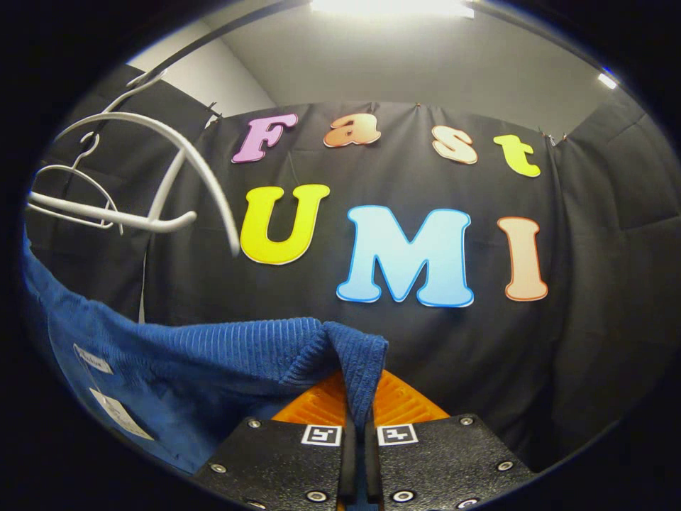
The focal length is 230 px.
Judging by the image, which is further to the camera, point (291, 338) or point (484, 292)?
point (484, 292)

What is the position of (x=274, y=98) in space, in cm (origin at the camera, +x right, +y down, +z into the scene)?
(-81.0, -203.6, 192.8)

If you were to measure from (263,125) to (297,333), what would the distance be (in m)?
1.09

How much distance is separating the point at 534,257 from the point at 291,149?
3.103 feet

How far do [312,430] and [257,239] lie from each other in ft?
2.24

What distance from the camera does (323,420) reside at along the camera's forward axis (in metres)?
0.08

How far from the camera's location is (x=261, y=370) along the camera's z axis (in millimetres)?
126

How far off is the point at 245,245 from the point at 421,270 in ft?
1.76

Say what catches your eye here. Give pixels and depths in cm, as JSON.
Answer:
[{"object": "blue garment", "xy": [188, 355], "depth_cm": 12.3}]

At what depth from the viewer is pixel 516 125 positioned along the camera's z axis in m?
0.66

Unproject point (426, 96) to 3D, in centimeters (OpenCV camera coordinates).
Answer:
(83.3, -187.1, 166.8)

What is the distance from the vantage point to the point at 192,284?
0.68 m

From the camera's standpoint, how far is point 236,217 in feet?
2.39

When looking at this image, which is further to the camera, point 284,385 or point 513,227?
point 513,227

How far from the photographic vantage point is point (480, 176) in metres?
0.61

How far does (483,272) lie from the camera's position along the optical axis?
0.53 meters

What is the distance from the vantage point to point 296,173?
73.4cm
